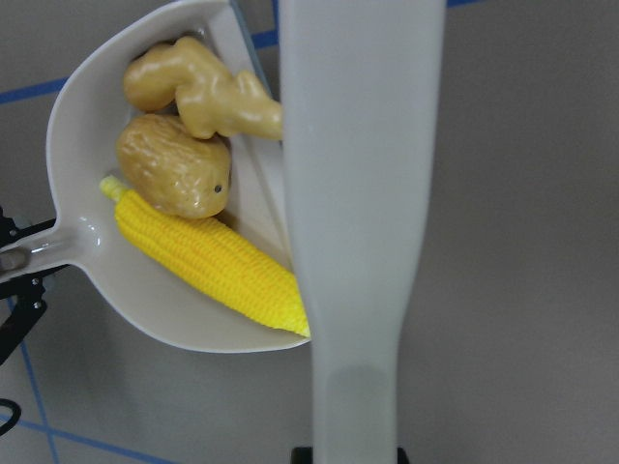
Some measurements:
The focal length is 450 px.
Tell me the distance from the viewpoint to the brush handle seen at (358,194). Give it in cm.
Looks like 10.1 cm.

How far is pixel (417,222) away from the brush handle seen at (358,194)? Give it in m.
Looks like 0.016 m.

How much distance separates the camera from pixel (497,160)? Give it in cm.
Maybe 27.2 cm.

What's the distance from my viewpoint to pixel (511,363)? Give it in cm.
It's about 30.2 cm away.

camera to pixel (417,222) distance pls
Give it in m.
Depth: 0.106 m.

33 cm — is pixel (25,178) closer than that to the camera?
nope

